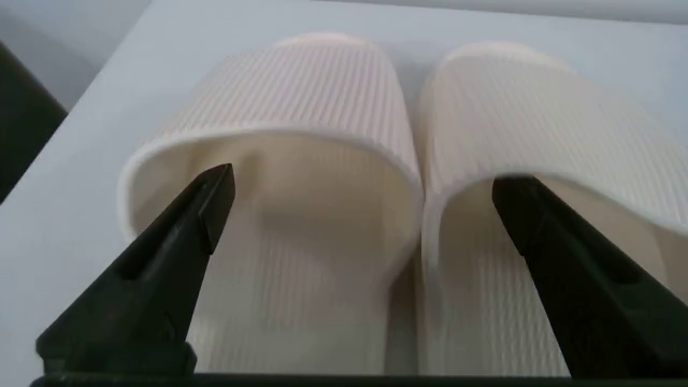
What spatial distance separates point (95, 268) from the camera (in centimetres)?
17.3

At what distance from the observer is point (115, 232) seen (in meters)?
0.182
